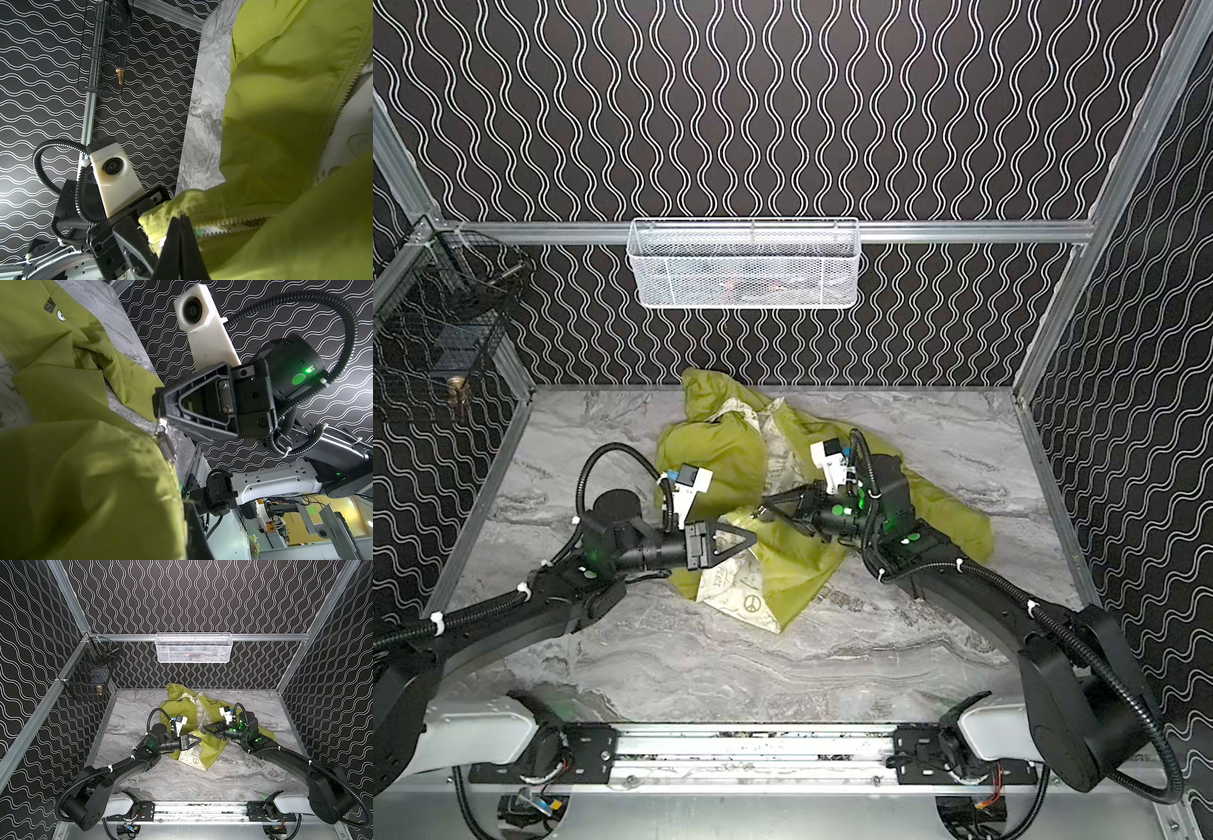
<question>Which is at a greater distance from the camera, the surface at (x=141, y=94) or the zipper near (x=351, y=79)?</question>
<answer>surface at (x=141, y=94)</answer>
<question>how far the zipper near (x=351, y=79) from the surface at (x=126, y=232)
(in metres) Just the number.</question>
<answer>0.280</answer>
<question>Is it the case that the surface at (x=320, y=101) is closer to the camera than the surface at (x=98, y=146)? Answer yes or no.</question>
<answer>No.</answer>
<question>At what distance from the camera does the surface at (x=126, y=232) appear in metres? Just the number.</question>
<answer>0.148</answer>
